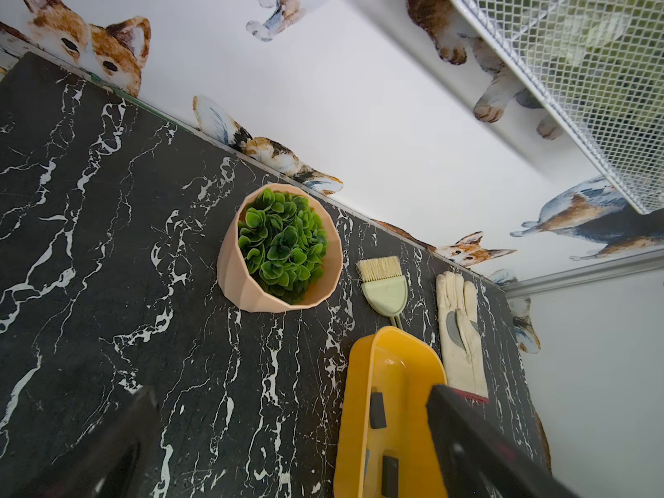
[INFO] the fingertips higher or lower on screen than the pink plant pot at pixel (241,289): lower
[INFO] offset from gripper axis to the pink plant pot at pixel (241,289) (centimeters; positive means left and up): 6, -9
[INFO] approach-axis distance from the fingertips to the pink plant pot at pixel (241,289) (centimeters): 18
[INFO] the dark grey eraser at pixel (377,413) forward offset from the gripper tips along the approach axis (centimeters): 20
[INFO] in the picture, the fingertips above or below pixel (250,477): above
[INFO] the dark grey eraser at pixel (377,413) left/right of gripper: right
